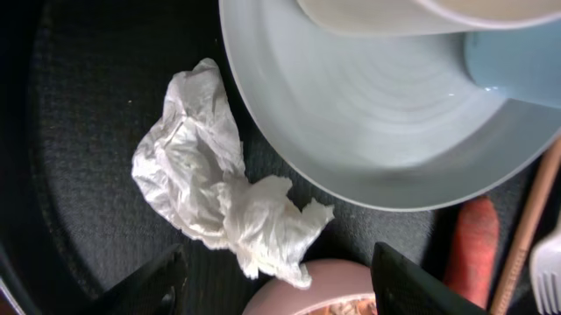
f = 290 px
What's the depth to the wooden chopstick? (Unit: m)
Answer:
0.171 m
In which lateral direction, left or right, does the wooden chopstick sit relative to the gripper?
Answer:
Right
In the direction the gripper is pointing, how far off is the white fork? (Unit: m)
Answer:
0.068 m
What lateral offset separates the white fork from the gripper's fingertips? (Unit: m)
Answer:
0.174 m to the right
